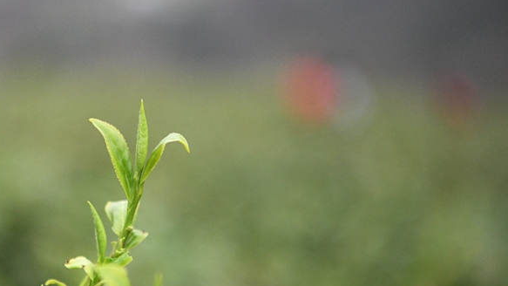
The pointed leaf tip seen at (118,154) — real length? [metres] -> Approx. 0.029 m.
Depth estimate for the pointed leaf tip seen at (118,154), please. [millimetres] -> Approx. 291 mm.
